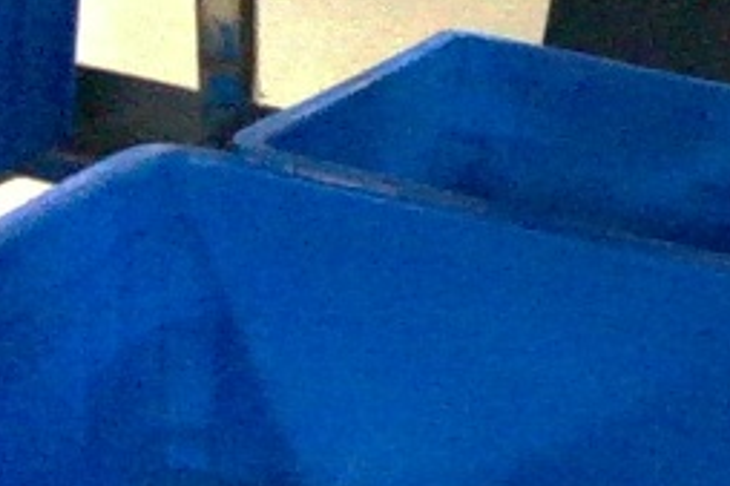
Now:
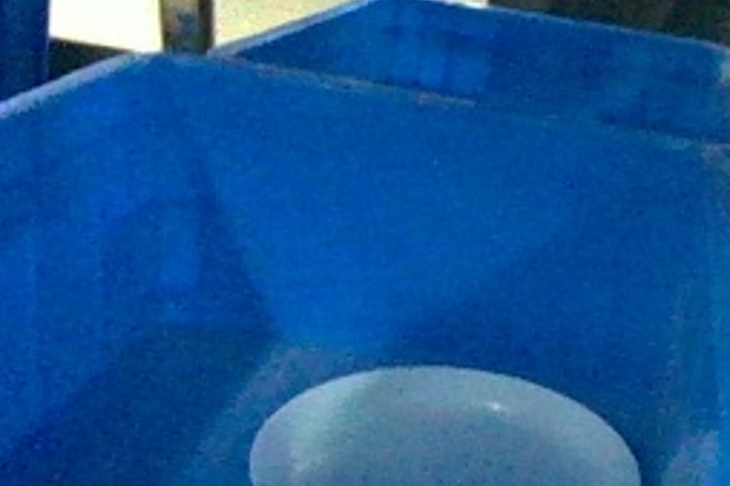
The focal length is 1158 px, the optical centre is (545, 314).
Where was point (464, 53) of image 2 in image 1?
[539, 106]
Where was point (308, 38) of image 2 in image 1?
[357, 101]
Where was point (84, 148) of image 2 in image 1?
[63, 283]
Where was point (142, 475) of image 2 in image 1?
out of view
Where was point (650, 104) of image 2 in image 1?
out of view
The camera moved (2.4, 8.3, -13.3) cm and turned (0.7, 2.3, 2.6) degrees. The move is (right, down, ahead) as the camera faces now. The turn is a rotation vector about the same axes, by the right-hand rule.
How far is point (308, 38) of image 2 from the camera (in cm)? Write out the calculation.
Match in image 1: (357, 101)
Lens distortion: small
Corrected for the turn = (357, 101) rotated by (-0.7, -2.3, -2.6) degrees = (300, 124)
Shift in y = 124 - 38 = 86 px
Pixels from centre = 124 - 314 = -190 px
Depth = (focal length * move down - pixels from centre * move ahead) / shift = (1158 * 8.3 - (-190) * (-13.3)) / 86 = (9611.4 - 2527) / 86 = 7084.4 / 86 = 82.4 cm
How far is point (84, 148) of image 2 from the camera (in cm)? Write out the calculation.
Match in image 1: (63, 283)
Lens distortion: small
Corrected for the turn = (63, 283) rotated by (-0.7, -2.3, -2.6) degrees = (7, 320)
Shift in y = 320 - 148 = 172 px
Pixels from centre = 320 - 314 = 6 px
Depth = (focal length * move down - pixels from centre * move ahead) / shift = (1158 * 8.3 - 6 * (-13.3)) / 172 = (9611.4 - (-79.8)) / 172 = 9691.2 / 172 = 56.3 cm
